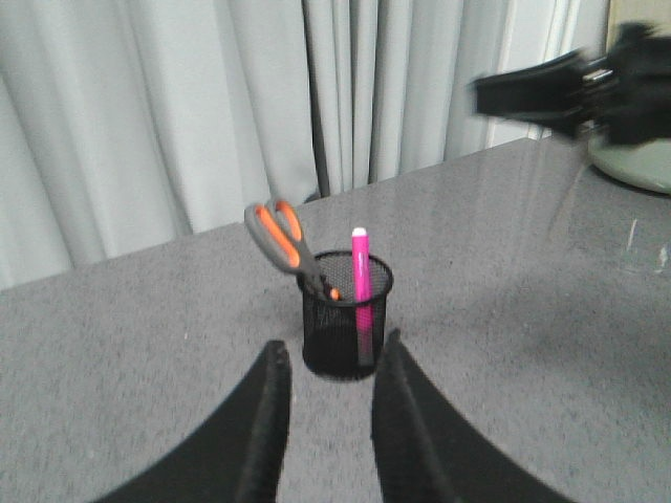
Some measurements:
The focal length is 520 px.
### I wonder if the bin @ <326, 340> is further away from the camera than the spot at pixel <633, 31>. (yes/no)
yes

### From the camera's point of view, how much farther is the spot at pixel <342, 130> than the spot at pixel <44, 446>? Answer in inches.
around 15.6 inches

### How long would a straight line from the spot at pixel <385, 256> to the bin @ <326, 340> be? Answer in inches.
around 9.2 inches

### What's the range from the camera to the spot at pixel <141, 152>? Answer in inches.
around 24.5 inches

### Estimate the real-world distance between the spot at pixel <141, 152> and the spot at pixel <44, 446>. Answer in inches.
around 13.2 inches

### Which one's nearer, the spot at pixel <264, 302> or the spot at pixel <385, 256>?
the spot at pixel <264, 302>

